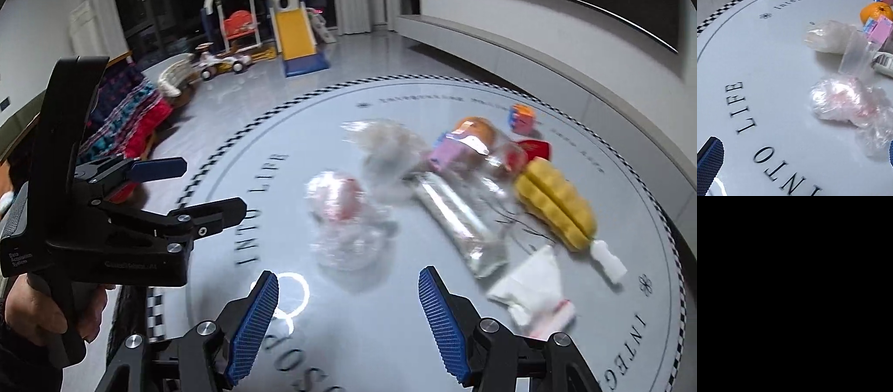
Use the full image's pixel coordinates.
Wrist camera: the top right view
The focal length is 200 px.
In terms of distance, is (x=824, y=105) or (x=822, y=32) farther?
(x=822, y=32)

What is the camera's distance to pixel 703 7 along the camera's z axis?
138.4 centimetres

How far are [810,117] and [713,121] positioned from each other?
0.376 ft

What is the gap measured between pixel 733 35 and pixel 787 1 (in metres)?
0.160

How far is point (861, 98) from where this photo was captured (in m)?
0.199

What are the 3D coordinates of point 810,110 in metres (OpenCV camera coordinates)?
(0.018, 0.014, 0.238)

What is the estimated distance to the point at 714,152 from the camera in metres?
0.101

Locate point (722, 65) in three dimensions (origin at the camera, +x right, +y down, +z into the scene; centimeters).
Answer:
(-11.0, -4.8, 29.3)

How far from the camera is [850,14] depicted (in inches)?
14.95

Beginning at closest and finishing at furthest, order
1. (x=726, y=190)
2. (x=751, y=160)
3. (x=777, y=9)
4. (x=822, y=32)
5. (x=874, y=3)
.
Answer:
1. (x=726, y=190)
2. (x=751, y=160)
3. (x=822, y=32)
4. (x=874, y=3)
5. (x=777, y=9)

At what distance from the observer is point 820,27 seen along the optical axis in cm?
24.3

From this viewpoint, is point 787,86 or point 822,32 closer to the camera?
point 822,32

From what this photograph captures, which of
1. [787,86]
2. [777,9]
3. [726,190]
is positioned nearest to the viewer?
[726,190]

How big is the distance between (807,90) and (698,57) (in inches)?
7.61

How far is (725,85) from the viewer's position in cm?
26.7

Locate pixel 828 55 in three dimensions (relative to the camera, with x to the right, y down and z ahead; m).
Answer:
(0.049, -0.063, 0.298)

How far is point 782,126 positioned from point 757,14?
265mm

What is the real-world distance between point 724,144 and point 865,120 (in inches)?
5.96

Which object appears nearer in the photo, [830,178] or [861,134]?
[830,178]

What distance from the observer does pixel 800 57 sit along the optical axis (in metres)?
0.298

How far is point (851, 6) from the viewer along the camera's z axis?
15.90 inches

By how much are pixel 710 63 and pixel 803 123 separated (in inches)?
7.00

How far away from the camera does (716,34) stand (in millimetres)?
350
